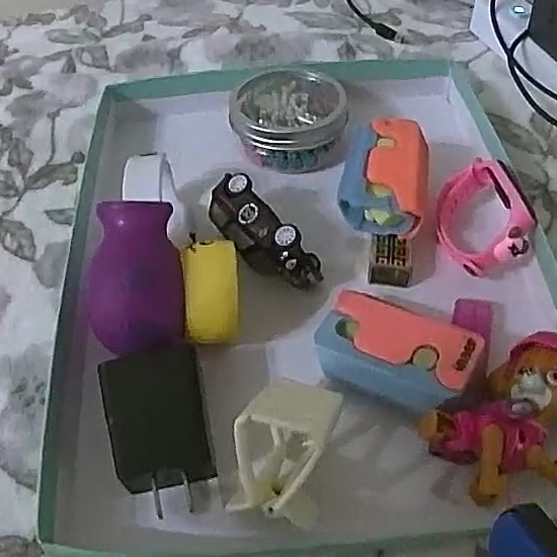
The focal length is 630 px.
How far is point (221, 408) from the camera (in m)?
0.27
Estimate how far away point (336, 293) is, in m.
0.30
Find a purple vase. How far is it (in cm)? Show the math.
Pixel: (131, 279)
Edge pixels: (130, 201), (134, 353)
Span in pixels = √((134 − 130)² + (353 − 201)²) = 152 px
Actual span ≈ 6.5 cm
Depth = focal length × actual span / span in pixels = 630 × 6.5 / 152 = 26.9 cm
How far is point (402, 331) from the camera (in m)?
0.26
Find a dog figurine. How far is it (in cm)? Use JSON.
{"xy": [512, 420], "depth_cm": 22.3}
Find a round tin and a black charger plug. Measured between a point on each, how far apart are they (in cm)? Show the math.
Round tin: at (291, 117), depth ≈ 34.1 cm
Black charger plug: at (154, 420), depth ≈ 24.1 cm
Offset across the image ≈ 16.8 cm
Depth offset = 34.1 − 24.1 = 10.0 cm
Total distance = √(offset across the image² + depth offset²) = √(16.8² + 10.0²) = 19.6 cm
